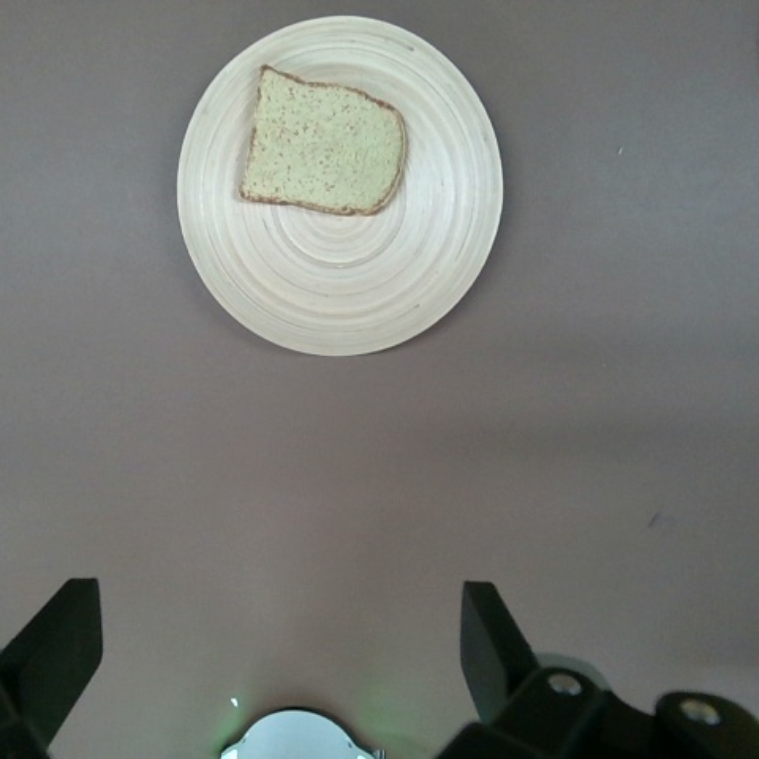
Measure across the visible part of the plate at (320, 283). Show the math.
Actual span ≈ 30.1 cm
Opposite edges: (177, 185), (502, 185)
Apparent span = 502 - 177 = 325 px
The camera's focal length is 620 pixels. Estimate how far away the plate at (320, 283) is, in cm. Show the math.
Depth = focal length × actual span / apparent span = 620 × 30.1 / 325 = 57.4 cm
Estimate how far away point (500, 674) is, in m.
0.117
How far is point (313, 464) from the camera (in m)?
0.661
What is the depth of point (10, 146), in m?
0.613
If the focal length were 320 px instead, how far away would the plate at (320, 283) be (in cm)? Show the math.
Depth = focal length × actual span / apparent span = 320 × 30.1 / 325 = 29.6 cm
